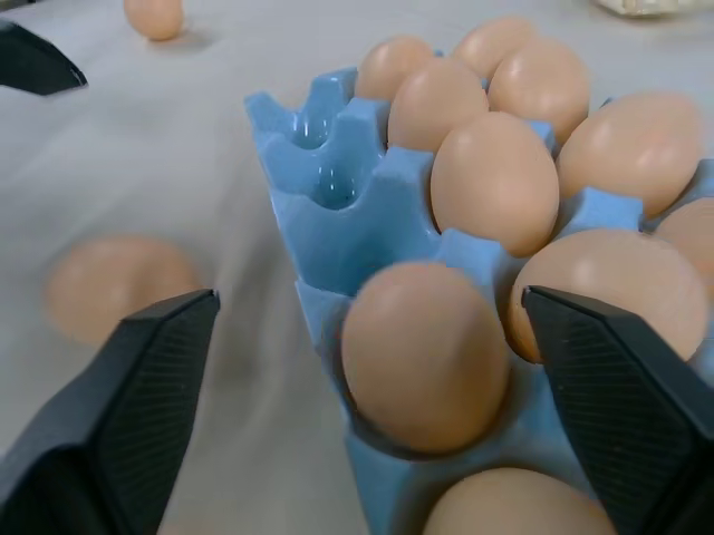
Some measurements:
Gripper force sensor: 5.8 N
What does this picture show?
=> Dark gripper fingers are near a blue tray partly filled with brown eggs on a pale surface, with more eggs lying outside the tray.
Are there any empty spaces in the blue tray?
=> Yes, some of the spaces in the blue tray are empty.
What's the range from the camera to the surface at (x=359, y=70)? (Unit: m) Use a full sentence.
=> As far as I can tell, the surface at (x=359, y=70) is 0.222 meters from the camera.
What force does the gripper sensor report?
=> The gripper sensor reports a force of 5.8 N.
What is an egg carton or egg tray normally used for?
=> It is used to hold and protect eggs during storage or transport.
